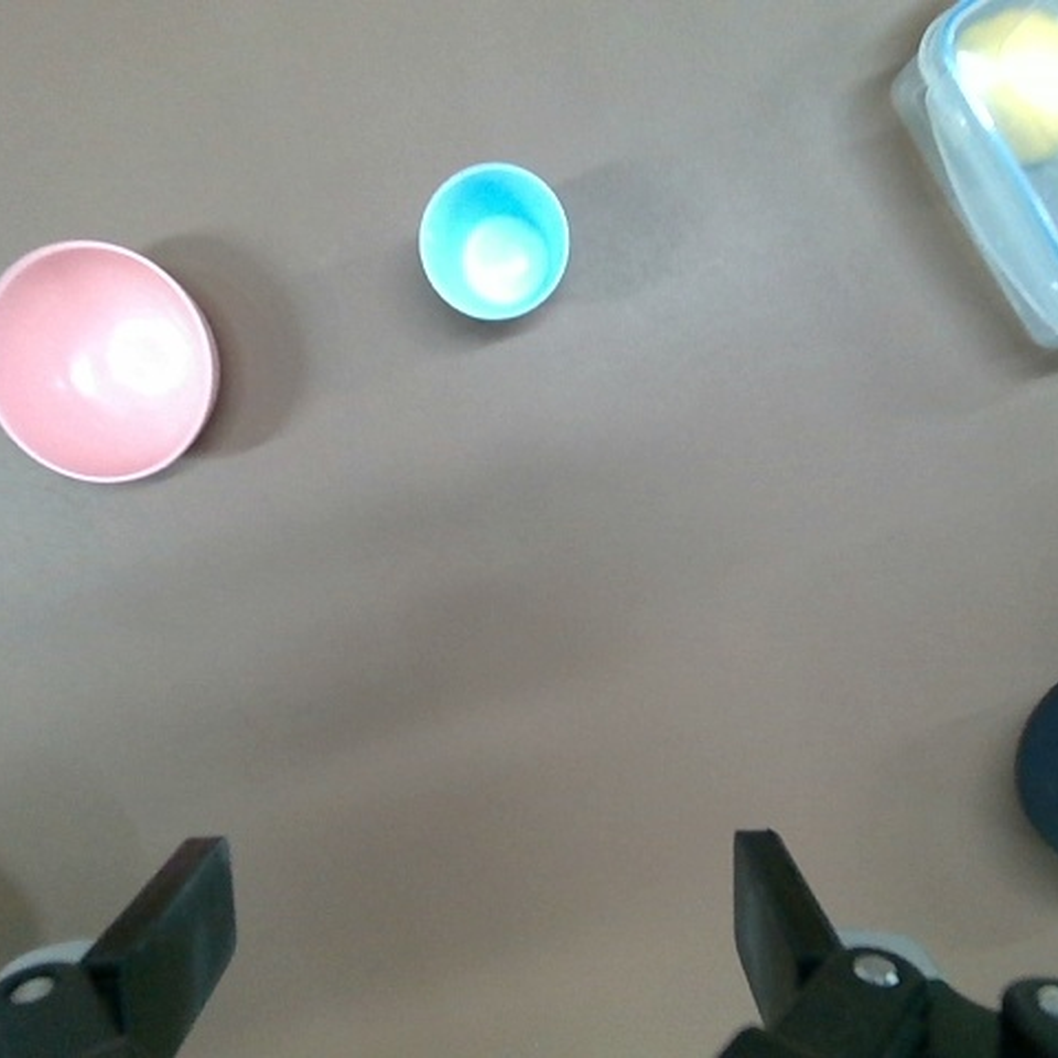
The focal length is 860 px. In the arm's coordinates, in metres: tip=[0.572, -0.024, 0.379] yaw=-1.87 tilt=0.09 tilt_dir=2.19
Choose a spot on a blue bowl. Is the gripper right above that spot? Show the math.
Blue bowl: pixel (497, 221)
Where the gripper would land: (554, 511)
Offset right in the picture ≈ -0.032 m
Offset up in the picture ≈ 0.176 m
Picture right, in the arm's axes = (cos(yaw), sin(yaw)) = (cos(-1.87), sin(-1.87)) = (-0.295, -0.956)
Picture up, in the arm's axes = (-sin(yaw), cos(yaw)) = (0.956, -0.295)
Move = offset right * picture right + offset up * picture up = -0.032 * (-0.295, -0.956) + 0.176 * (0.956, -0.295) = (0.178, -0.021) m
New position = tip + move = (0.572, -0.024) + (0.178, -0.021) = (0.750, -0.045) m
Length of the move = sqrt(0.178^2 + (-0.021)^2) = 0.179 m
Lined up (within 0.02 m)? 0.179 >= 0.02, so no
